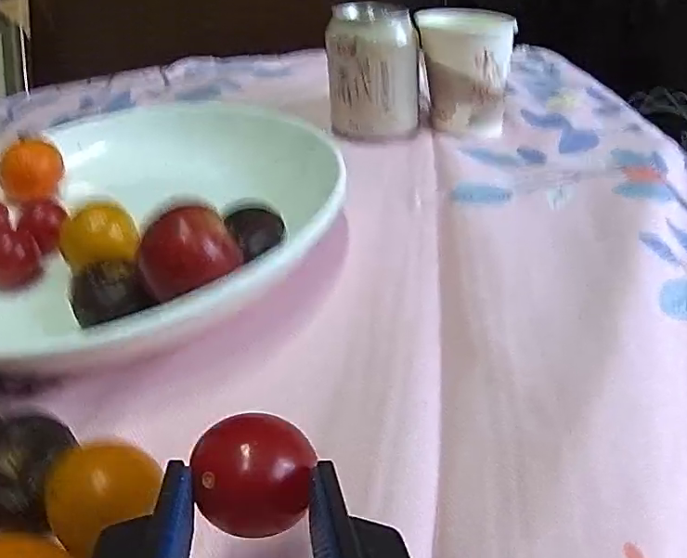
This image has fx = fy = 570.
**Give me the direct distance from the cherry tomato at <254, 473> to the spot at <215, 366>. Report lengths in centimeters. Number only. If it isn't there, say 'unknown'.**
11

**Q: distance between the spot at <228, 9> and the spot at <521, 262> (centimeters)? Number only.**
100

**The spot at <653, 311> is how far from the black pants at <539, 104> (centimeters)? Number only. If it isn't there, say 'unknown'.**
unknown

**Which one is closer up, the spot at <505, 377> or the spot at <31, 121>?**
spot at <505, 377>

